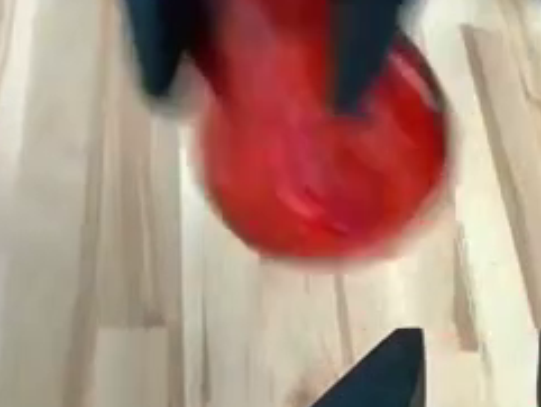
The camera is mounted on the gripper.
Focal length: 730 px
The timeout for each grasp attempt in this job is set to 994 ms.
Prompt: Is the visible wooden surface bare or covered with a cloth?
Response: Bare

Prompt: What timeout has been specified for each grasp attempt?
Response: 994 ms

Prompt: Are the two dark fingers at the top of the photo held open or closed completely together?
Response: Held open

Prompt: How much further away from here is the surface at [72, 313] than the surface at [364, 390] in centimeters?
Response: That's about 32.7 centimetres.

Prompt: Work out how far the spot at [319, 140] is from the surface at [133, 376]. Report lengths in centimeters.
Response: Estimated: 26.5 centimetres.

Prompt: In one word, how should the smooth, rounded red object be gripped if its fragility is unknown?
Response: Gently

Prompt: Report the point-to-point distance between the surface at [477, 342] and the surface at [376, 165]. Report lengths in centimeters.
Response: Estimated: 30.2 centimetres.

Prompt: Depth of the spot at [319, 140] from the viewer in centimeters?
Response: Depth: 16.6 centimetres.

